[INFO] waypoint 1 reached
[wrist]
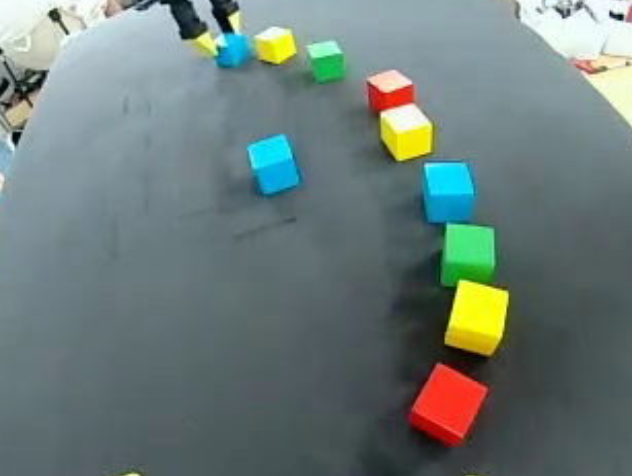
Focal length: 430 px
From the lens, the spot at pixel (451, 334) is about 232 mm away.
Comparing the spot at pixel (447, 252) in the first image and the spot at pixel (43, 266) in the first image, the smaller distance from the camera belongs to the spot at pixel (447, 252) in the first image.
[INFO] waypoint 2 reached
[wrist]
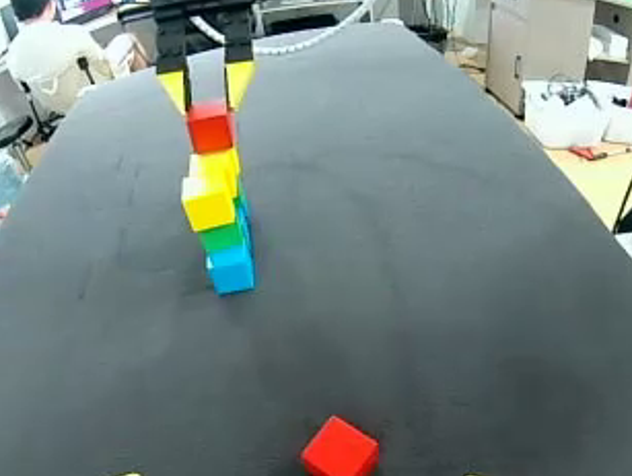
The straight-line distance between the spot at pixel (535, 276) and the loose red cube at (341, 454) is 214 mm.
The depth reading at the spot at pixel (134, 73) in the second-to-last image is 530 mm.
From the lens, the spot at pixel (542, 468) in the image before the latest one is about 192 mm away.
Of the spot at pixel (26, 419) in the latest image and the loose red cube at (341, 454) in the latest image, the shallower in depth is the loose red cube at (341, 454) in the latest image.
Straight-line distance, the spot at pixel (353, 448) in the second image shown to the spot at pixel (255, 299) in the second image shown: 151 mm.
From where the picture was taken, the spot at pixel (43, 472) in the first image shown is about 231 mm away.
